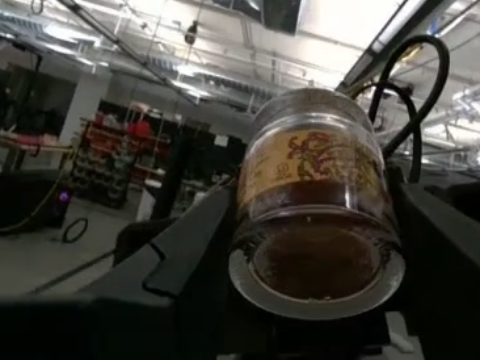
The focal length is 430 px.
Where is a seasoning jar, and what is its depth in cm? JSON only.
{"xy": [316, 259], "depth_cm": 9.3}
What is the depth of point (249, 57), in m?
5.37
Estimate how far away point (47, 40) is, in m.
5.32
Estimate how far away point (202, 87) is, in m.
5.44
